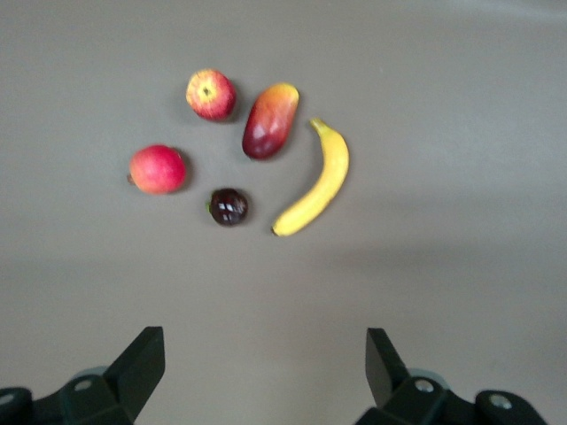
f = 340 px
Q: Is 0.2m more than the distance from the fingertips to the banana?
A: nope
Q: State whether the apple @ (211, 93) appears left or right of the gripper. Tell me briefly.
A: That's left.
Q: How far past the fingertips, in the pointing direction, is the apple @ (211, 93)? Tell me briefly.
A: Looks like 0.338m.
